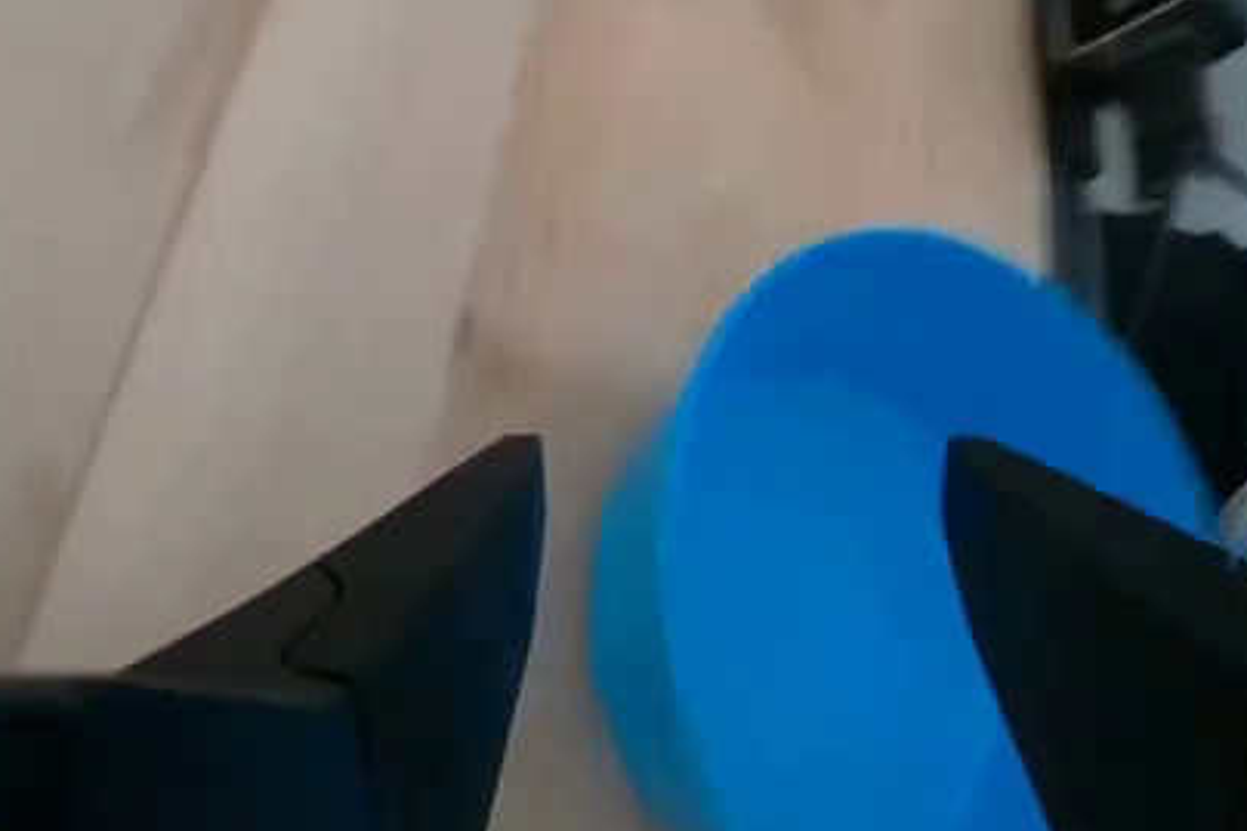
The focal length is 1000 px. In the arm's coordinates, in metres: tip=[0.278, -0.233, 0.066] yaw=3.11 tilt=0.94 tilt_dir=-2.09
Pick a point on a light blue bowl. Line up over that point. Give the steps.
Light blue bowl: at (791, 681)
Where the gripper would land: (485, 593)
Gap right in the picture: about 0.063 m
Gap up in the picture: about -0.010 m
Picture right, in the arm's axes = (cos(yaw), sin(yaw)) = (cos(3.11), sin(3.11)) = (-1.000, 0.032)
Picture up, in the arm's axes = (-sin(yaw), cos(yaw)) = (-0.032, -1.000)
Move = gap right * picture right + gap up * picture up = 0.063 * (-1.000, 0.032) + (-0.010) * (-0.032, -1.000) = (-0.063, 0.012) m
Target = tip + move = (0.278, -0.233) + (-0.063, 0.012) = (0.215, -0.221) m
Distance to move = sqrt((-0.063)^2 + 0.012^2) = 0.064 m
Lined up before moving (within 0.02 m)? 0.064 >= 0.02, so no
